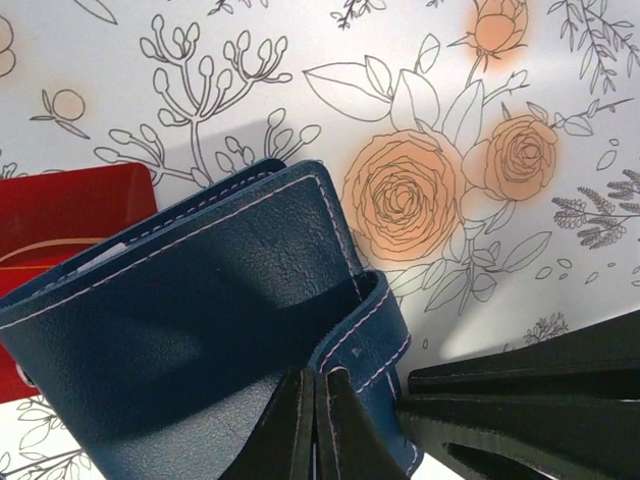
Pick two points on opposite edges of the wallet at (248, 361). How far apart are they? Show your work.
Actual size ≈ 7.8 cm
Edges: (83, 447), (388, 289)
Apparent size = √((388 − 83)² + (447 − 289)²) = 343 px
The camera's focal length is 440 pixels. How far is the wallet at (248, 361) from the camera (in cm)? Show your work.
Depth = focal length × actual size ÷ apparent size = 440 × 7.8 ÷ 343 = 10.0 cm
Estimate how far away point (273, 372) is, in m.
0.105
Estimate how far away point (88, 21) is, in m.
0.098
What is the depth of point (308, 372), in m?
0.093
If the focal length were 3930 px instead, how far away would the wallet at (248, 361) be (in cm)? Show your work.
Depth = focal length × actual size ÷ apparent size = 3930 × 7.8 ÷ 343 = 89.4 cm
